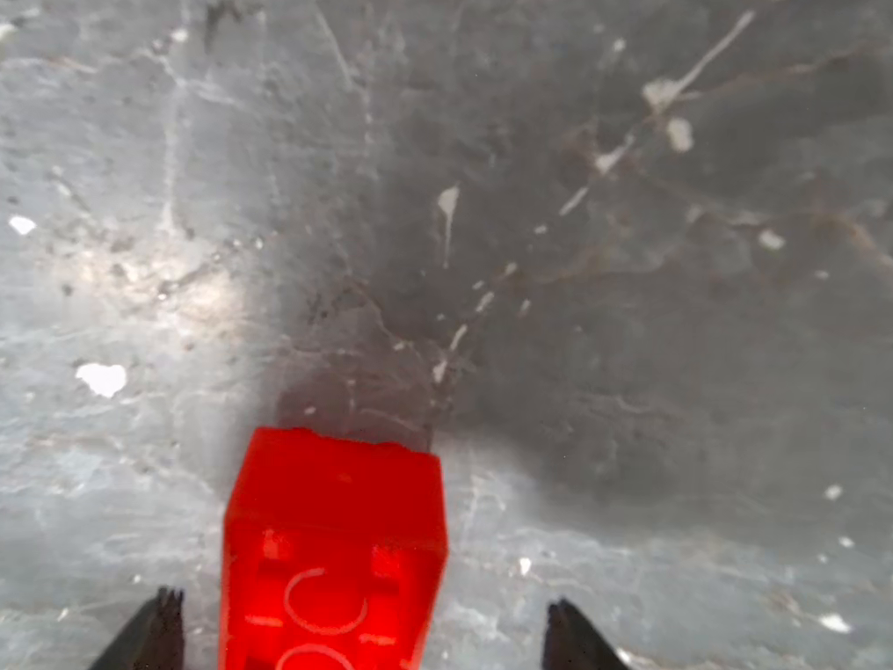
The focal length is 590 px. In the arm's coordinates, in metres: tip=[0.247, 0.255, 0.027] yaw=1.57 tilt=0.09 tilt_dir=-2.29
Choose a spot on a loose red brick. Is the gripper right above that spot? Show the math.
Loose red brick: at (330, 632)
Going straight down, the gripper lands at: (372, 630)
Error right in the picture ≈ -0.006 m
Error up in the picture ≈ 0.004 m
Picture right, in the arm's axes = (cos(yaw), sin(yaw)) = (cos(1.57), sin(1.57)) = (0.001, 1.000)
Picture up, in the arm's axes = (-sin(yaw), cos(yaw)) = (-1.000, 0.001)
Move = error right · picture right + error up · picture up = -0.006 · (0.001, 1.000) + 0.004 · (-1.000, 0.001) = (-0.004, -0.006) m
Goal = tip + move = (0.247, 0.255) + (-0.004, -0.006) = (0.243, 0.249) m
Distance to move = √((-0.004)² + (-0.006)²) = 0.007 m
Lined up (within 0.02 m)? 0.007 < 0.02, so yes
